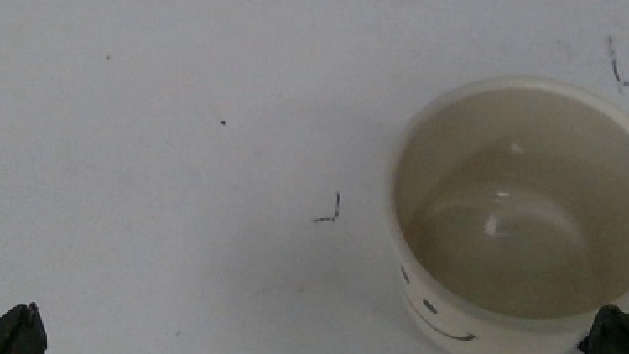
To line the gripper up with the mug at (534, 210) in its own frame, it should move 5.1 inches right and 4.1 inches down.
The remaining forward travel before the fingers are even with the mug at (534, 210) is 7.2 inches.
